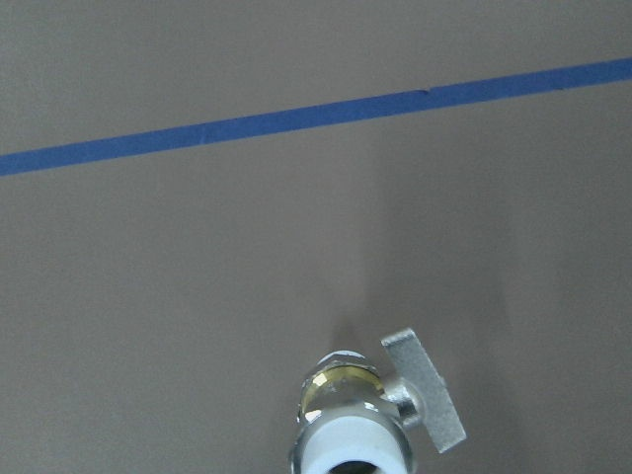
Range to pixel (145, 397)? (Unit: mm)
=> Approx. 232 millimeters.
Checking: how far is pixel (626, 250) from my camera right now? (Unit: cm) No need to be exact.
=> Approx. 22 centimeters.
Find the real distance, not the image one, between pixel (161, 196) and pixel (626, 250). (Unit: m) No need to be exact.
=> Approx. 0.23 meters.
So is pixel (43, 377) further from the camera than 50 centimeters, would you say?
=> Nope.
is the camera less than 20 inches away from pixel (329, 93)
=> Yep.
